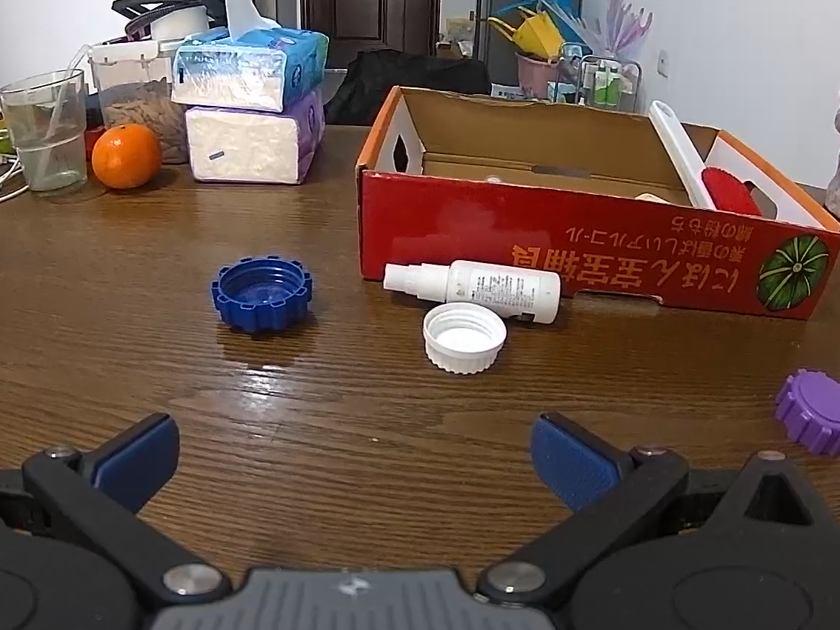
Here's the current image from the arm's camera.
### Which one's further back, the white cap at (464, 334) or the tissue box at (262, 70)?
the tissue box

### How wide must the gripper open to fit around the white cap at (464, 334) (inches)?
1.6 in

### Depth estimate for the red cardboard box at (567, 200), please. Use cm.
28.3 cm

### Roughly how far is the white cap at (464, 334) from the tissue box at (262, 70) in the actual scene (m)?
0.275 m

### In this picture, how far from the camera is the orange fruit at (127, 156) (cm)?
44.0 cm

